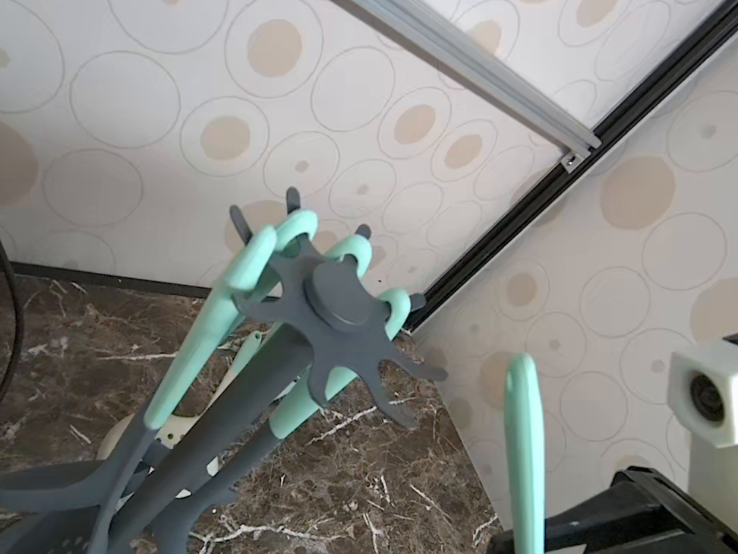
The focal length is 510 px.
What depth does the camera see the point at (80, 383) at in centimetres? Answer in a sentence.

The point at (80, 383) sits about 52.1cm away.

Estimate, in the real 3D scene, the distance from the point at (714, 103) to the point at (80, 383). (Unit: centimetres) Answer in a sentence.

My estimate is 89.6cm.

Judging by depth only, is the point at (310, 326) nearer to the viewer than the point at (3, 369)?

yes

Distance from camera to the point at (194, 535): does it exceed 79cm?

no

Could you estimate how far the point at (468, 111) is from the camera in centimetres? Answer in a sentence.

I'd say 73.0cm.

depth of the point at (557, 221)
(Unit: centimetres) Tell me briefly.

Roughly 91.2cm from the viewpoint.

